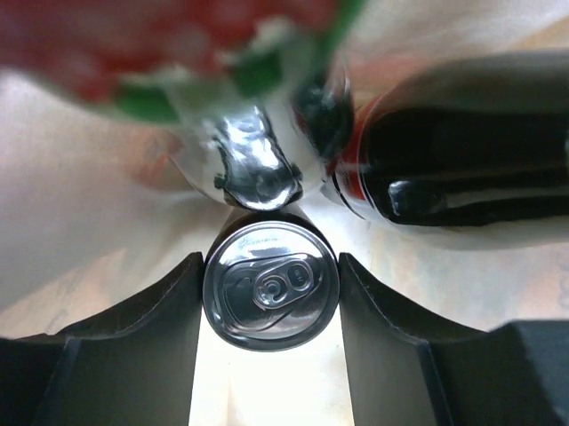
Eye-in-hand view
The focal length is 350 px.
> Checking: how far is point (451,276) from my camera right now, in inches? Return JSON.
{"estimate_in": 11.8}
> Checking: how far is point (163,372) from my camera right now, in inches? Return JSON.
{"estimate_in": 3.5}
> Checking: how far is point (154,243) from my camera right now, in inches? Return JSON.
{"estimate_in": 11.5}
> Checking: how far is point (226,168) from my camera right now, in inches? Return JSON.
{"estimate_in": 4.5}
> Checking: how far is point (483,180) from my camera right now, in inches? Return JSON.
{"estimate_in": 2.9}
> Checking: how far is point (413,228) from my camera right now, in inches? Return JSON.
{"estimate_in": 4.4}
